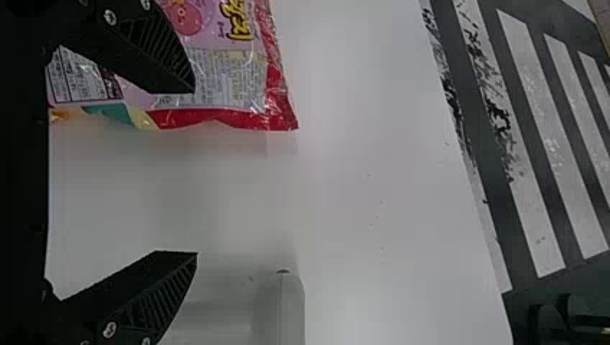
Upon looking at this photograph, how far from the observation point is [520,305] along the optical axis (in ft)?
5.75

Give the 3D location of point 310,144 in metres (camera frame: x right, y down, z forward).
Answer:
(0.000, -0.031, 0.358)

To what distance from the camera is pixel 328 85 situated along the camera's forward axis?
40.1 cm

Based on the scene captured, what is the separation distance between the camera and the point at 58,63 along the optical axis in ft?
0.71

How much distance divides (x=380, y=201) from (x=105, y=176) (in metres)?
0.29

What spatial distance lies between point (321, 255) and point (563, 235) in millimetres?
2717

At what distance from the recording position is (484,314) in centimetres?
42.7

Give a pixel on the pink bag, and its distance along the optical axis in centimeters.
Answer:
[223,79], 27.2 centimeters

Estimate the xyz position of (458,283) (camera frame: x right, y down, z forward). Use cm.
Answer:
(19.9, 15.2, 41.7)

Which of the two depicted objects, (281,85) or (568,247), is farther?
(568,247)

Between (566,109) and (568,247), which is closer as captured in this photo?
(568,247)

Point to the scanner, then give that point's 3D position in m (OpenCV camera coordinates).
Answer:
(289, 309), at (-0.014, 0.097, 0.218)

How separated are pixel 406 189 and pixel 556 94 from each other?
140.62 inches

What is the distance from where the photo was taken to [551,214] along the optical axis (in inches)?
89.41

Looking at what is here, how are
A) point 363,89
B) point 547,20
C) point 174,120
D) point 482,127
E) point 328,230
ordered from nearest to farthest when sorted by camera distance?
point 174,120 → point 328,230 → point 363,89 → point 482,127 → point 547,20

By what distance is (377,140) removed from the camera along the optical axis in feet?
1.37

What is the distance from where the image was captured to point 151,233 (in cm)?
25.1

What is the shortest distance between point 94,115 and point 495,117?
2.53 m

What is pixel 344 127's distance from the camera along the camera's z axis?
39.4 cm
